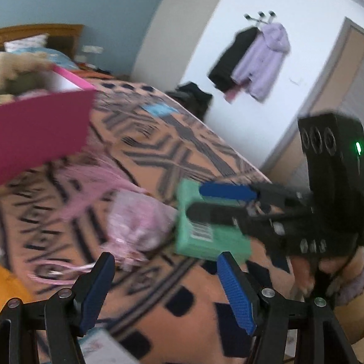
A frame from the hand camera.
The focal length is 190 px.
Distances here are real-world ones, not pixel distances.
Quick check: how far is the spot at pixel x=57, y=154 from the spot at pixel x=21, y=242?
11.6 centimetres
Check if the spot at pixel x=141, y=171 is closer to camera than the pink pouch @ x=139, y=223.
no
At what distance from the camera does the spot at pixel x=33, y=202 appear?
16.2 centimetres
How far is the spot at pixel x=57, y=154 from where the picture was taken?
19.8 centimetres
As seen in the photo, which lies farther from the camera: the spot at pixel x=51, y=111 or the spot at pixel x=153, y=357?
the spot at pixel x=51, y=111
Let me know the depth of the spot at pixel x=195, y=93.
160.8 centimetres
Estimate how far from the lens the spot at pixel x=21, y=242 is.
12.7 centimetres
